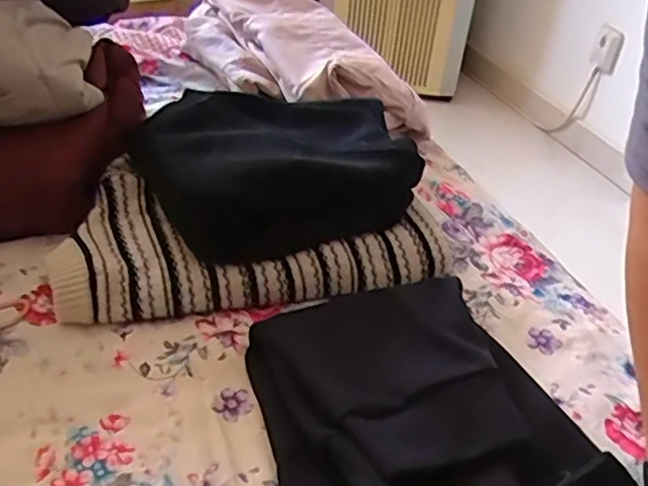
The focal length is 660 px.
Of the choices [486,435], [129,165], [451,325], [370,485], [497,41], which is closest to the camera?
[370,485]

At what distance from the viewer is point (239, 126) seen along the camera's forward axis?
659 millimetres

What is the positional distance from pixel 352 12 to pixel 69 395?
189.7cm

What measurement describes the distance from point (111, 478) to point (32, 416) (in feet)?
0.269

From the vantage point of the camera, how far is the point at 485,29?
2162 mm

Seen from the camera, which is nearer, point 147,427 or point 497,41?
point 147,427

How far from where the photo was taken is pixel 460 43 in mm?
2171

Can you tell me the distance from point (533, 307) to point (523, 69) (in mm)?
1769

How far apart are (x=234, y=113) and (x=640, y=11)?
1.562 metres

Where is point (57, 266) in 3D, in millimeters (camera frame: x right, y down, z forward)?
(-230, 21, 566)

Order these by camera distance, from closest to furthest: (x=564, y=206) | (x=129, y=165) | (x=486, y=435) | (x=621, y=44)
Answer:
(x=486, y=435) < (x=129, y=165) < (x=621, y=44) < (x=564, y=206)

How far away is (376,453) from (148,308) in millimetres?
242

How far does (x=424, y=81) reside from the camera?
2.211 metres

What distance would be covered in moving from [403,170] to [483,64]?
170.0 centimetres

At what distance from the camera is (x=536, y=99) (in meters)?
2.293

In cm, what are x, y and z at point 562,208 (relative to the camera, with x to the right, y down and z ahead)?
(88.2, -12.6, 242.8)

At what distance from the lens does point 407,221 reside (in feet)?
2.122

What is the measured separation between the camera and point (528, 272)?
69.0 cm

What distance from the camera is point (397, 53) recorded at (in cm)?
219.4

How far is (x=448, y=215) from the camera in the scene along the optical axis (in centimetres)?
75.8

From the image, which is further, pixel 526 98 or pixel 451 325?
pixel 526 98

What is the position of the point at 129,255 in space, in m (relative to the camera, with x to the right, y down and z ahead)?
(-0.173, 0.011, 0.585)

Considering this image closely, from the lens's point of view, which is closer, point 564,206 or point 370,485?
point 370,485
